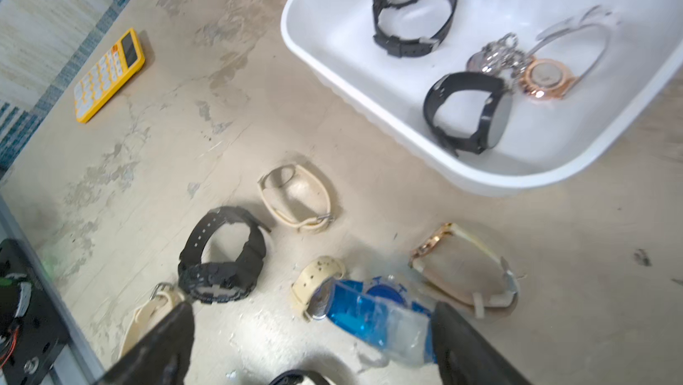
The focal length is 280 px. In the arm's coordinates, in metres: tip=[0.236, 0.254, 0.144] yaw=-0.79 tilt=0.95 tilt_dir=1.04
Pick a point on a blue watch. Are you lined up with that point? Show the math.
Blue watch: pixel (377, 309)
Spot straight below the gripper: (354, 317)
Error right in the image ≈ 0.013 m
Error up in the image ≈ 0.004 m
Image right, in the arm's axes = (cos(yaw), sin(yaw)) = (cos(-0.79), sin(-0.79)) = (0.704, -0.710)
Image up, in the arm's axes = (-sin(yaw), cos(yaw)) = (0.710, 0.704)
Move = error right * image right + error up * image up = 0.013 * (0.704, -0.710) + 0.004 * (0.710, 0.704) = (0.012, -0.006) m
New position = tip + move = (0.236, 0.254) + (0.012, -0.006) = (0.248, 0.248) m
Distance to move = sqrt(0.012^2 + (-0.006)^2) = 0.013 m
Lined up (within 0.02 m)? 0.013 < 0.02, so yes
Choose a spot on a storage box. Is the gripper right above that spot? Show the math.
Storage box: pixel (545, 174)
Spot straight below the gripper: (354, 317)
Error right in the image ≈ 0.102 m
Error up in the image ≈ 0.061 m
Image right, in the arm's axes = (cos(yaw), sin(yaw)) = (cos(-0.79), sin(-0.79)) = (0.704, -0.710)
Image up, in the arm's axes = (-sin(yaw), cos(yaw)) = (0.710, 0.704)
Move = error right * image right + error up * image up = 0.102 * (0.704, -0.710) + 0.061 * (0.710, 0.704) = (0.115, -0.029) m
New position = tip + move = (0.236, 0.254) + (0.115, -0.029) = (0.351, 0.225) m
Distance to move = sqrt(0.115^2 + (-0.029)^2) = 0.119 m
Lined up (within 0.02 m)? 0.119 >= 0.02, so no
